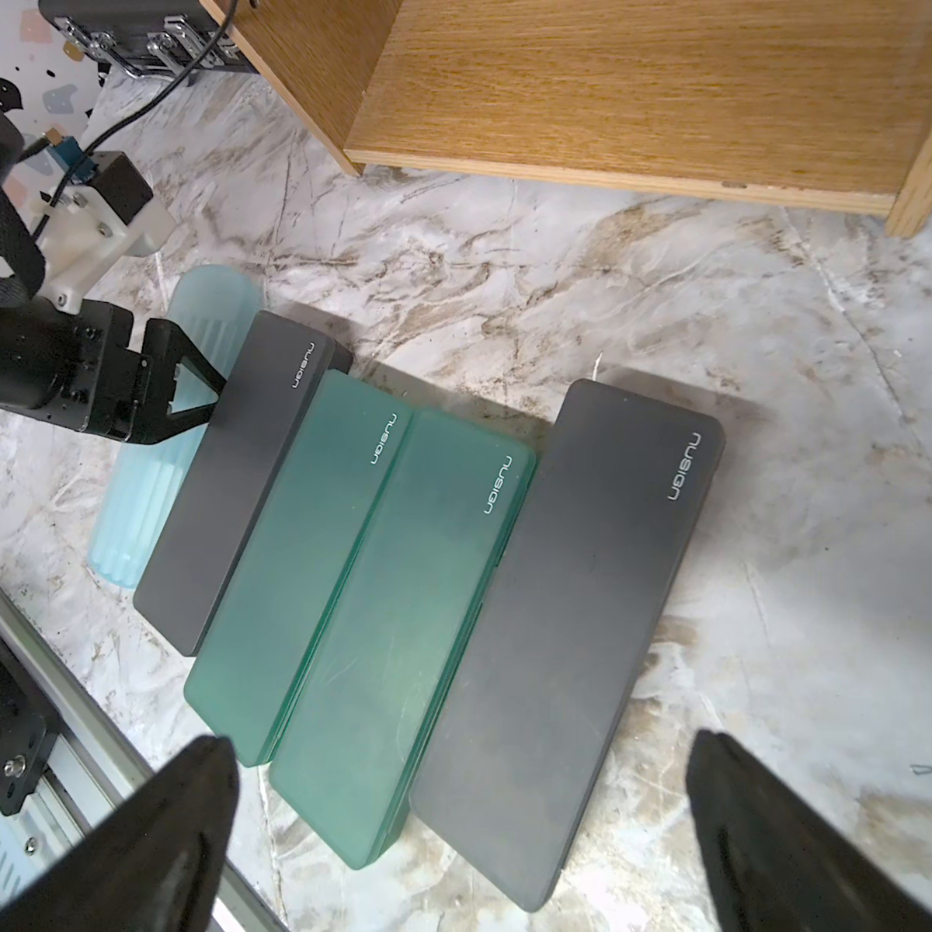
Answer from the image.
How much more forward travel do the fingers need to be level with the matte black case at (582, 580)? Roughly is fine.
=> about 11 cm
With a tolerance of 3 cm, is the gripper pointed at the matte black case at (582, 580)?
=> no
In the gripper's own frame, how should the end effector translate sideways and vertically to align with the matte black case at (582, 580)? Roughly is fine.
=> right 5 cm; down 5 cm
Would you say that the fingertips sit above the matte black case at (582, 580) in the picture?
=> no
